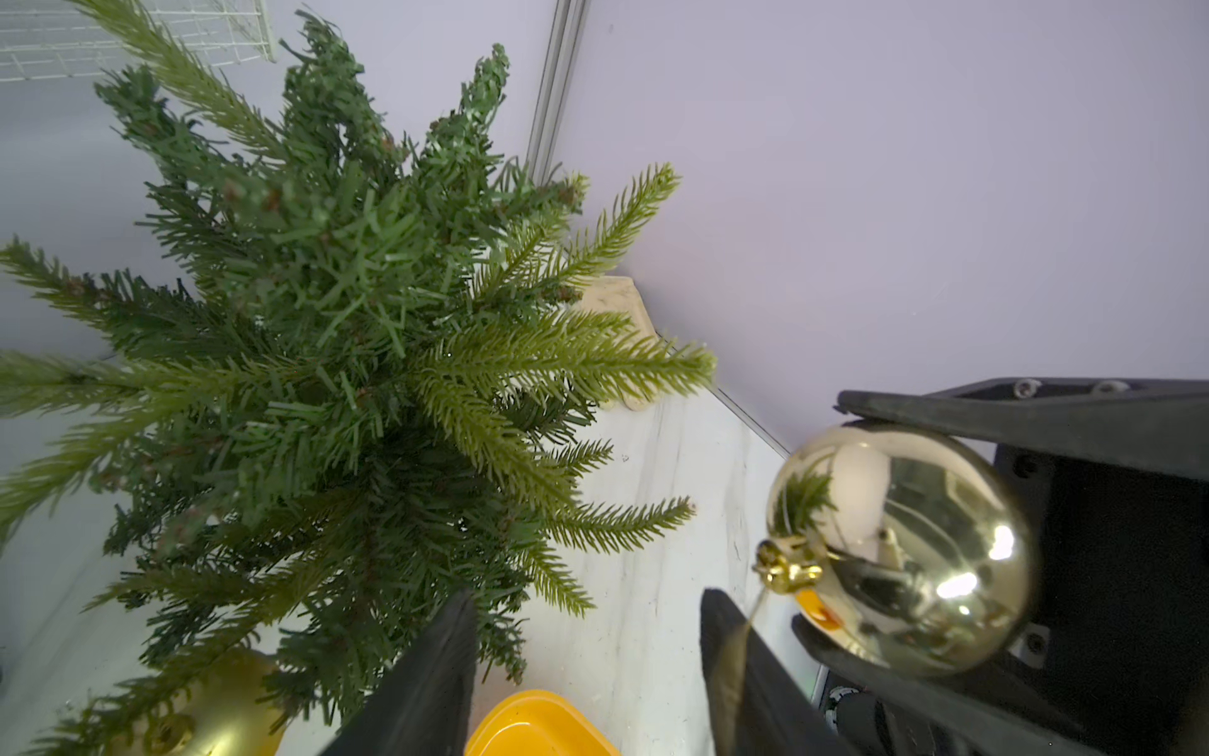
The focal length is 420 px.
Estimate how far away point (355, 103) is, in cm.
12.6
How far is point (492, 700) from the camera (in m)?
0.36
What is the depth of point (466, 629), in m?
0.08
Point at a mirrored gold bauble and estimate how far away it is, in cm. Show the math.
Position in the image: (903, 550)
Endpoints: (827, 636), (978, 455)
Apparent size = √((978 − 827)² + (636 − 455)²) = 236 px
Real size ≈ 5.4 cm
Distance = focal length × real size / apparent size = 420 × 5.4 / 236 = 9.6 cm
